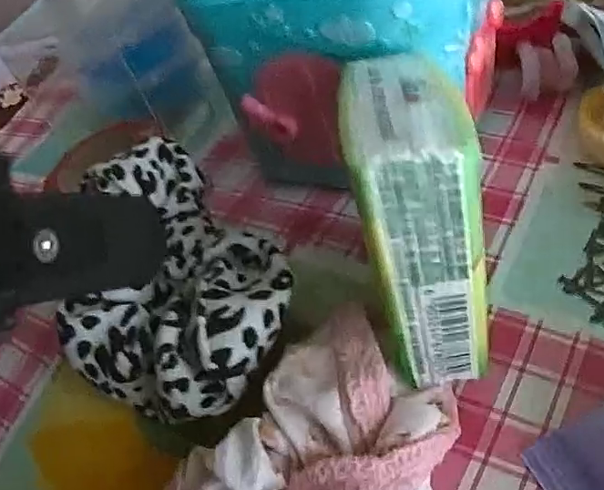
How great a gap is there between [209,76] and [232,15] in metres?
0.118

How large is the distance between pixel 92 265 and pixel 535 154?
145 millimetres

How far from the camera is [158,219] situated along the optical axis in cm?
11.8

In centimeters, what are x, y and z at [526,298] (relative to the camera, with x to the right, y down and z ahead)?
(6.1, 1.3, 14.3)

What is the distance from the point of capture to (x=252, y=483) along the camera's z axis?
4.18 inches

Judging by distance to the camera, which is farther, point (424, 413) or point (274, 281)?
point (274, 281)

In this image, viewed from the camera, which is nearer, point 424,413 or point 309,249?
point 424,413

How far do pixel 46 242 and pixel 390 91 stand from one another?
6.9cm

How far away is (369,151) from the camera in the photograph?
0.092 m

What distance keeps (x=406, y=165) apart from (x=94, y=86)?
0.194 metres

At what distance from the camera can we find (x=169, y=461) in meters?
0.142

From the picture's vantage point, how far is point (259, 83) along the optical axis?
156 mm

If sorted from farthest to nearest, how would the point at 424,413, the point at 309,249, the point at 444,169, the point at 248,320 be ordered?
the point at 309,249, the point at 248,320, the point at 424,413, the point at 444,169

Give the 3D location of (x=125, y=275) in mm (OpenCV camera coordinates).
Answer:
(-35, 5, 106)

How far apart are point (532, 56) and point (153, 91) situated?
0.154m

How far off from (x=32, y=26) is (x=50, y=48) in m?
0.025

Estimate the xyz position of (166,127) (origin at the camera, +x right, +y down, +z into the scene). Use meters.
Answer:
(-0.061, -0.054, 0.244)

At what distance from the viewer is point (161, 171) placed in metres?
0.164

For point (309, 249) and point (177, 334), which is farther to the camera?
point (309, 249)

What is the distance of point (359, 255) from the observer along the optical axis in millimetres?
168

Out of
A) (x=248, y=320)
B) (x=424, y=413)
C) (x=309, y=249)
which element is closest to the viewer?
(x=424, y=413)

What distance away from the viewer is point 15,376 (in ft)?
0.587

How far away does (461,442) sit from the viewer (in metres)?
0.124
